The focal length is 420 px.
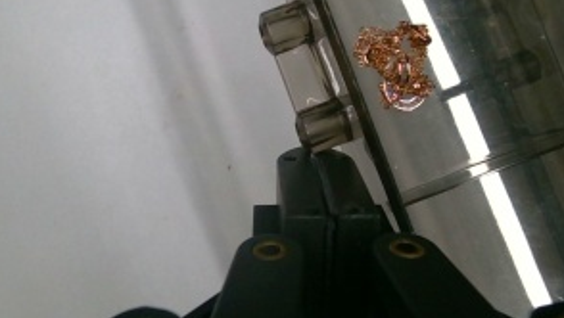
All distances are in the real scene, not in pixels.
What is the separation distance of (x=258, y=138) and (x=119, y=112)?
5.9 cm

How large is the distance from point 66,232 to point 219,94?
8.5 cm

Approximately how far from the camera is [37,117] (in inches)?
6.71

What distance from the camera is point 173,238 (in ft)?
0.566

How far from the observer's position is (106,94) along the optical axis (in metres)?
0.173

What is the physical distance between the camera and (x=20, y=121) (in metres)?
0.170

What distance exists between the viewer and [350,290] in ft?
0.265

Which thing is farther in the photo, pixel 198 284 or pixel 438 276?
pixel 198 284

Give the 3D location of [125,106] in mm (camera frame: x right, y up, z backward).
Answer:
(-66, 22, -174)

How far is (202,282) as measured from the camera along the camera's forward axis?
0.172m

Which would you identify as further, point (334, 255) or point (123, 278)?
point (123, 278)

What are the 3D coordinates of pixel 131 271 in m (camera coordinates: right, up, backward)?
(-0.062, -0.046, -0.170)

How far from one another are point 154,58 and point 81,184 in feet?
0.200

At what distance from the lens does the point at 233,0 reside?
18.1 cm

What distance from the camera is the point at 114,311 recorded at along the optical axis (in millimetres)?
169

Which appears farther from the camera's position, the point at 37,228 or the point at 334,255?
the point at 37,228

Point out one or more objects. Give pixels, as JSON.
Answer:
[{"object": "tangled copper-coloured chain", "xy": [396, 66]}, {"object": "clear handle", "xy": [305, 75]}]

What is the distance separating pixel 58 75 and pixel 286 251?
147 mm
